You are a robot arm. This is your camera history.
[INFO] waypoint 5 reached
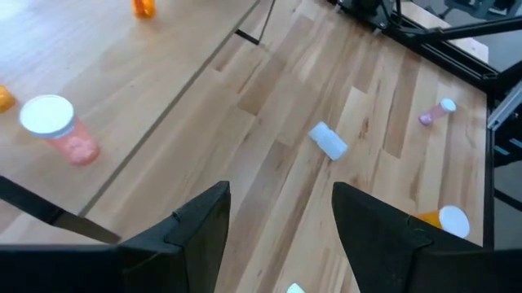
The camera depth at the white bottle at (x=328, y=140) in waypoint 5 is 42 cm.
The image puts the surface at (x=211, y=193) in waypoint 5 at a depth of 9 cm.
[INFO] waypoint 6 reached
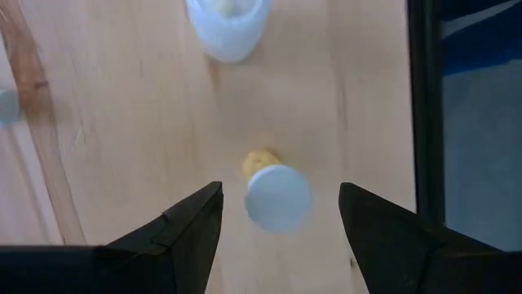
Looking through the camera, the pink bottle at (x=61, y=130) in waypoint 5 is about 15 cm away.
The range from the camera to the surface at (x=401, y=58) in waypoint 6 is 17 cm.
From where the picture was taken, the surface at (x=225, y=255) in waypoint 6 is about 18 cm away.
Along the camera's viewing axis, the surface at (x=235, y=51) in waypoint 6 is 13 cm out.
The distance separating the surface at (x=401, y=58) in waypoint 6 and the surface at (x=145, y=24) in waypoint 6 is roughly 16 cm.
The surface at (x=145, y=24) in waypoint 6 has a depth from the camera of 15 cm.
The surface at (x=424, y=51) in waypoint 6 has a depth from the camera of 17 cm.
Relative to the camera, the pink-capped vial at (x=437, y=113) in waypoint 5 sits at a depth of 50 cm.
